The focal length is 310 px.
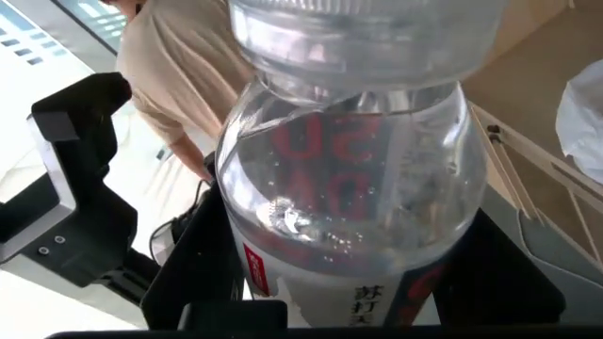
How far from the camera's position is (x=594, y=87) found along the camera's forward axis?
48.0 cm

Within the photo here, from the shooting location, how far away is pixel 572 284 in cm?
94.0

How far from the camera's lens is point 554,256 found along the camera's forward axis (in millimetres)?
1016

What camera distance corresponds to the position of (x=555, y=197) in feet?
3.231

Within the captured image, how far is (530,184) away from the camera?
945 mm

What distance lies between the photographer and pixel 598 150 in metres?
0.432

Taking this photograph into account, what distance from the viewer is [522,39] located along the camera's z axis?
2.525 feet

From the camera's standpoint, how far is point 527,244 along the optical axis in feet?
3.574
